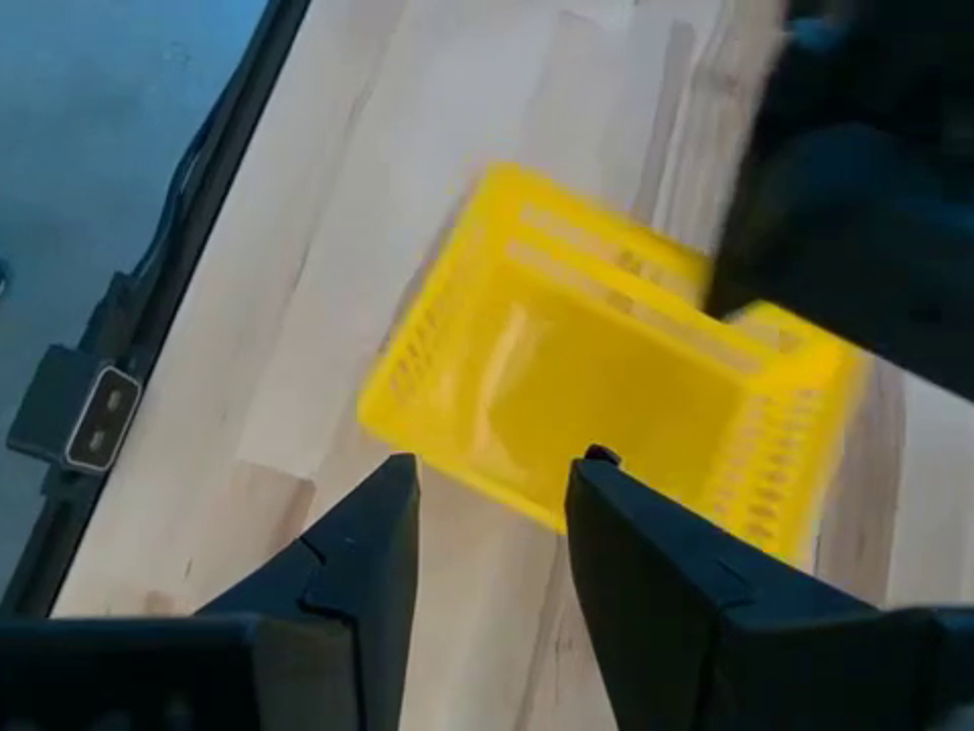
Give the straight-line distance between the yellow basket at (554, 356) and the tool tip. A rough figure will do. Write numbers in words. twenty-four centimetres
